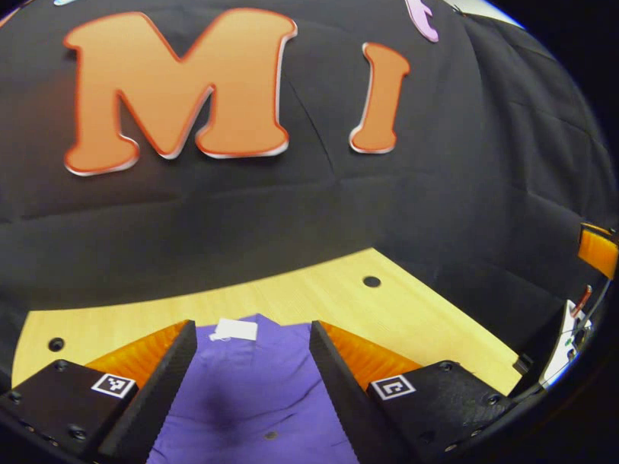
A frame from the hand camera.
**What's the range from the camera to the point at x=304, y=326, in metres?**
0.52 m

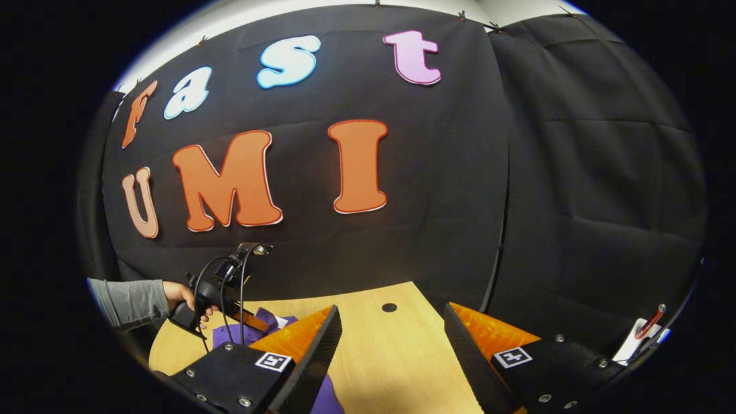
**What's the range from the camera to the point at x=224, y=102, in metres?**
0.46 m

